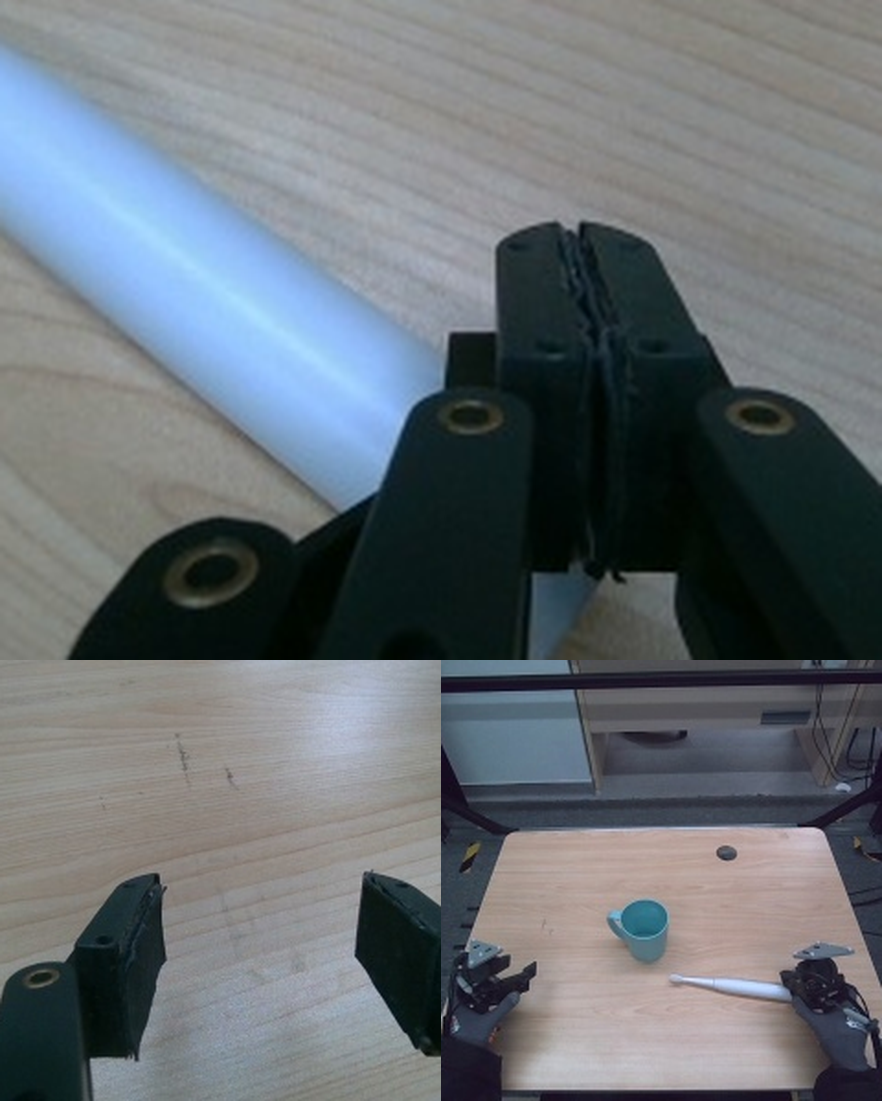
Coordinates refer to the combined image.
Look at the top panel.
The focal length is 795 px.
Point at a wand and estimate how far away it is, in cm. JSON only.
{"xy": [125, 238], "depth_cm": 12.5}
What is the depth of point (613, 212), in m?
0.137
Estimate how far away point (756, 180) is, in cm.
13.9
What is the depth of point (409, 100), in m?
0.147
